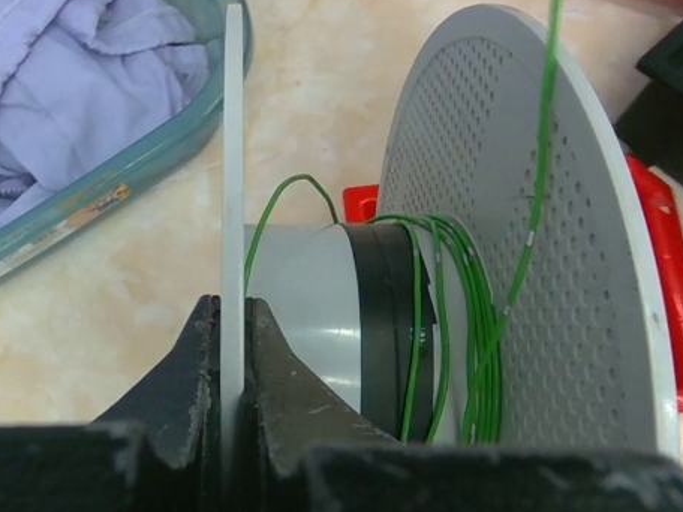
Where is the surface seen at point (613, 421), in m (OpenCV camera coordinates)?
(0.043, 0.026, 0.113)

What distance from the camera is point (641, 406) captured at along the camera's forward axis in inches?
4.15

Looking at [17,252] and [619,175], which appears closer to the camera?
[619,175]

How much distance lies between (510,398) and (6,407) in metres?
0.339

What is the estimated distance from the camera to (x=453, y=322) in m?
0.160

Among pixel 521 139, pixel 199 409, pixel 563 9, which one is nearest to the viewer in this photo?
pixel 199 409

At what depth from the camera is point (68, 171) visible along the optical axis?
37.8 centimetres

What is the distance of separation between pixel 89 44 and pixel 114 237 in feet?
0.406

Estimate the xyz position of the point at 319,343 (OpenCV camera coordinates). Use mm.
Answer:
(-6, 20, 154)

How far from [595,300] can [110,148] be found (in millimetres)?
332

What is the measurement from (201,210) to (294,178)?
64 mm

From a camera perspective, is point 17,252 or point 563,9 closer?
point 17,252

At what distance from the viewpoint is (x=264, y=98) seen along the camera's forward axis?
43.8cm

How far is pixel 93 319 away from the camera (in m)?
0.393

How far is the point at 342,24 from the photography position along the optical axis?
455 mm

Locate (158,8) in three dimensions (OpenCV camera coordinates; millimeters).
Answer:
(-122, -165, 410)

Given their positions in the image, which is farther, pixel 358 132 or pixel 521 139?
pixel 358 132

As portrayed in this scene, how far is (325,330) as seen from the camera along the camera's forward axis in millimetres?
156

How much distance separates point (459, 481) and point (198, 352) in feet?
0.259

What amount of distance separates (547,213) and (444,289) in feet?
0.122

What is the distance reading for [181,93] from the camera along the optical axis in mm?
401

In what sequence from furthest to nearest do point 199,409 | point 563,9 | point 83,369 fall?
point 563,9, point 83,369, point 199,409

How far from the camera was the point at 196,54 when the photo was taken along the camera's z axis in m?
0.424
